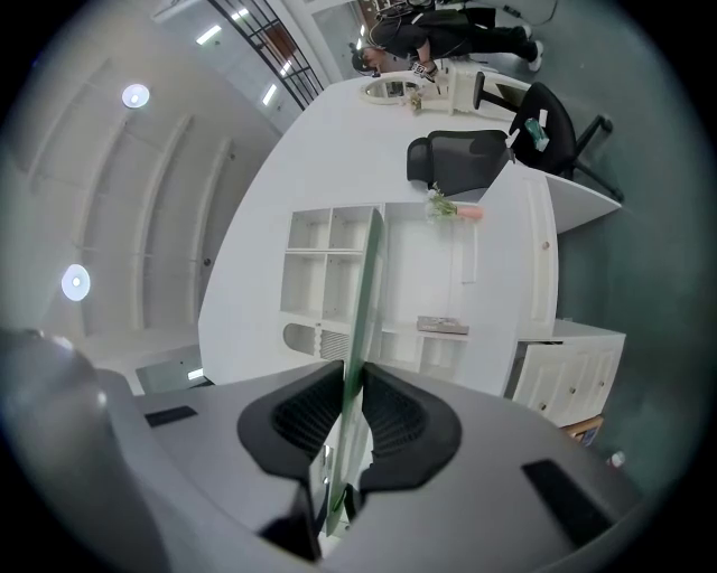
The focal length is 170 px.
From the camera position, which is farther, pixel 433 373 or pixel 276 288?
pixel 276 288

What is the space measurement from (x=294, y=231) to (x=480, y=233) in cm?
113.8

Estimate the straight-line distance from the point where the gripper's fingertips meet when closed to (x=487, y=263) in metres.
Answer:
0.80

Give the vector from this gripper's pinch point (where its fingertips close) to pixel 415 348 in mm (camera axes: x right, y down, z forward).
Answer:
(391, 383, 958)

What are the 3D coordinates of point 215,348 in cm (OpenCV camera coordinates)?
(-183.9, 83.9, 172.8)

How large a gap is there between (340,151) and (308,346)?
1585 mm

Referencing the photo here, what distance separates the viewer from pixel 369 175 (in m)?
1.17

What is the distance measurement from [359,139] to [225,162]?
222.56 inches

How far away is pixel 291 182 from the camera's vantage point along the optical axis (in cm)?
140.0

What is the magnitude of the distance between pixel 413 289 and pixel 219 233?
5352 millimetres

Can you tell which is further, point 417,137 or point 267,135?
point 267,135

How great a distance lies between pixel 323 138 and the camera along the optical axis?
1330mm

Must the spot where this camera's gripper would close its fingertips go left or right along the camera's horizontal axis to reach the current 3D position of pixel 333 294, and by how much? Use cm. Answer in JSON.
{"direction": "left", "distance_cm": 15.7}

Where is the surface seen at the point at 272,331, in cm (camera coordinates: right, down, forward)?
(-76.1, 42.9, 139.0)

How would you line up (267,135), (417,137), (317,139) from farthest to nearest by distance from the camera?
(267,135) → (317,139) → (417,137)

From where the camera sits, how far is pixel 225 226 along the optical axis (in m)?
3.86

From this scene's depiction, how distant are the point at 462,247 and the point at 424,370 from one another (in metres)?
0.82

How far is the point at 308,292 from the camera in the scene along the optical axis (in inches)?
50.95

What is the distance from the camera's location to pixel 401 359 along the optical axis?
3.573ft

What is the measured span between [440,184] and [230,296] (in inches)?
86.57

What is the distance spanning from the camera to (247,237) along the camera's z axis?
1557 mm

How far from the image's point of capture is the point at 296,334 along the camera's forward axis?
104.2 centimetres

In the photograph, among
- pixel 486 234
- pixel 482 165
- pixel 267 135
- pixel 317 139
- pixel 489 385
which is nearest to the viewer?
pixel 489 385

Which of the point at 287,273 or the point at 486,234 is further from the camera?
the point at 287,273

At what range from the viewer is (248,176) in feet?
12.19

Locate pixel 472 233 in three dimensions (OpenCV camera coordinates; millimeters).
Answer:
(635, -282, 817)

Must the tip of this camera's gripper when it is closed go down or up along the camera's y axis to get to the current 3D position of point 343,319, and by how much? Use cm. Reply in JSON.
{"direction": "down", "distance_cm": 16.9}
